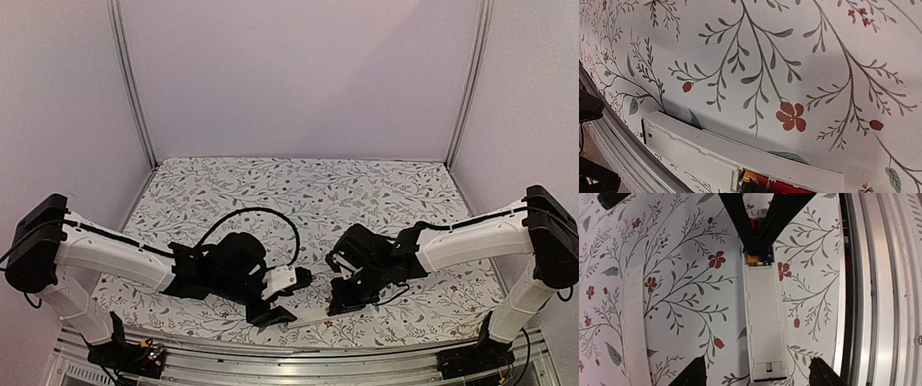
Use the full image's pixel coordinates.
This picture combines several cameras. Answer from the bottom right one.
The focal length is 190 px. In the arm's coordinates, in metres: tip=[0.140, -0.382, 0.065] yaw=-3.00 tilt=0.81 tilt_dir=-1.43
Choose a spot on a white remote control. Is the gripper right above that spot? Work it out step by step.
White remote control: at (764, 324)
Going straight down, the gripper lands at: (758, 360)
Offset right in the picture ≈ 0.005 m
Offset up in the picture ≈ 0.027 m
Picture right, in the arm's axes = (cos(yaw), sin(yaw)) = (cos(-3.00), sin(-3.00)) = (-0.990, -0.141)
Picture up, in the arm's axes = (-sin(yaw), cos(yaw)) = (0.141, -0.990)
Move = offset right * picture right + offset up * picture up = 0.005 * (-0.990, -0.141) + 0.027 * (0.141, -0.990) = (-0.001, -0.027) m
Goal = tip + move = (0.140, -0.382) + (-0.001, -0.027) = (0.139, -0.409) m
Length of the move = sqrt((-0.001)^2 + (-0.027)^2) = 0.027 m
Lined up (within 0.02 m)? 0.027 >= 0.02, so no
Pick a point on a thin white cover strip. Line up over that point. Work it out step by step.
Thin white cover strip: at (636, 334)
Going straight down, the gripper lands at: (758, 360)
Offset right in the picture ≈ -0.120 m
Offset up in the picture ≈ 0.011 m
Picture right, in the arm's axes = (cos(yaw), sin(yaw)) = (cos(-3.00), sin(-3.00)) = (-0.990, -0.141)
Picture up, in the arm's axes = (-sin(yaw), cos(yaw)) = (0.141, -0.990)
Move = offset right * picture right + offset up * picture up = -0.120 * (-0.990, -0.141) + 0.011 * (0.141, -0.990) = (0.120, 0.006) m
Goal = tip + move = (0.140, -0.382) + (0.120, 0.006) = (0.260, -0.376) m
Length of the move = sqrt(0.120^2 + 0.006^2) = 0.120 m
Lined up already (within 0.02 m)? 0.120 >= 0.02, so no
